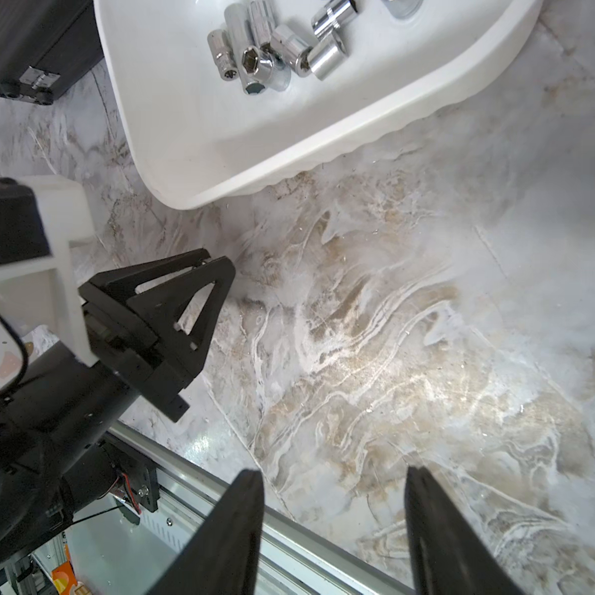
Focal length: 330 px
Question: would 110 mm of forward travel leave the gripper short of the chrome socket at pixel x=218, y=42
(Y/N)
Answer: Y

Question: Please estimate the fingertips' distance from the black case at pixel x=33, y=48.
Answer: 407 mm

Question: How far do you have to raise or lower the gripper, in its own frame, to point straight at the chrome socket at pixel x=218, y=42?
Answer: up by 131 mm

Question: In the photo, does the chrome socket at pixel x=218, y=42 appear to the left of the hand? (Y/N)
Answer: Y

